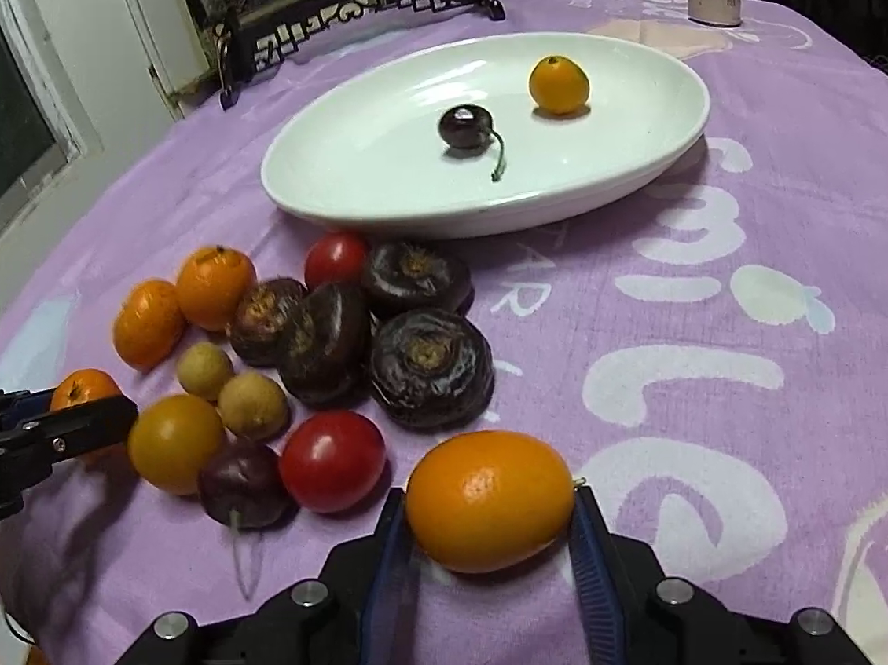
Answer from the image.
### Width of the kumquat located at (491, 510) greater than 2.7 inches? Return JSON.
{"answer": false}

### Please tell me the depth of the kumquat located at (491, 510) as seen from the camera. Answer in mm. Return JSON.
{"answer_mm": 103}

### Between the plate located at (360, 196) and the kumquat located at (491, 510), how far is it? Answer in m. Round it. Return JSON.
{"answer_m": 0.20}

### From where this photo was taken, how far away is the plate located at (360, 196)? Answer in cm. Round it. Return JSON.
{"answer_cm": 24}

